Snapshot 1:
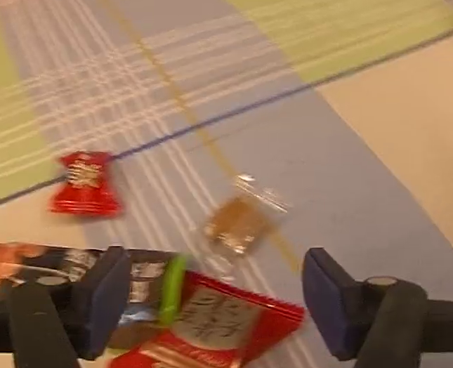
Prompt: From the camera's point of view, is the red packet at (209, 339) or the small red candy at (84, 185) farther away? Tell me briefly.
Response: That's the small red candy.

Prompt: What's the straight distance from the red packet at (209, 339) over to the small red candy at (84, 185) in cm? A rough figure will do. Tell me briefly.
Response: They're about 10 cm apart.

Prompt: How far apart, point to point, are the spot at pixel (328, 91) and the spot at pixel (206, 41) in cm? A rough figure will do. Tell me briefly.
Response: ~8 cm

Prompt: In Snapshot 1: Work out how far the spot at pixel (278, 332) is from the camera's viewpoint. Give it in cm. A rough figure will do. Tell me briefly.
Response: I'd say 20 cm.

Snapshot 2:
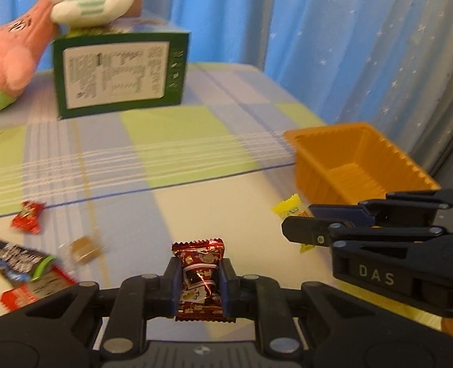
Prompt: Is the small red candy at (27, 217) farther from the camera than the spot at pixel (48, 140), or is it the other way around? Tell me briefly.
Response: The spot at pixel (48, 140) sits farther back.

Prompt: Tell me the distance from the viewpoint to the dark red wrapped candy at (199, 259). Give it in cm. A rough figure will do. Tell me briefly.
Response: I'd say 15 cm.

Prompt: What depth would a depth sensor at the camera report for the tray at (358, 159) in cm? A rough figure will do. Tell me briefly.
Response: Estimated at 45 cm.

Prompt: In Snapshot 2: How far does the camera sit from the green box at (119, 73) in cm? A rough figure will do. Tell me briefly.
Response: Approximately 37 cm.

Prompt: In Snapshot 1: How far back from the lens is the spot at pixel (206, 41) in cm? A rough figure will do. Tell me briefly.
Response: Estimated at 32 cm.

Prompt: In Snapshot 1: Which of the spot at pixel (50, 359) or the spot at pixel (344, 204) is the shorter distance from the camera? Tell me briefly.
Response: The spot at pixel (50, 359) is in front.

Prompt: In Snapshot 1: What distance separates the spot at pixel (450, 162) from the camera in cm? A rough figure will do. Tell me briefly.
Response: Maybe 26 cm.

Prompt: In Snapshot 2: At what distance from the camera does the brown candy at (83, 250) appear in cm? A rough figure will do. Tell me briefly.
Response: Maybe 23 cm.

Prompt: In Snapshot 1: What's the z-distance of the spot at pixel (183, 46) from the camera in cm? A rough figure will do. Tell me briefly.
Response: Its depth is about 32 cm.

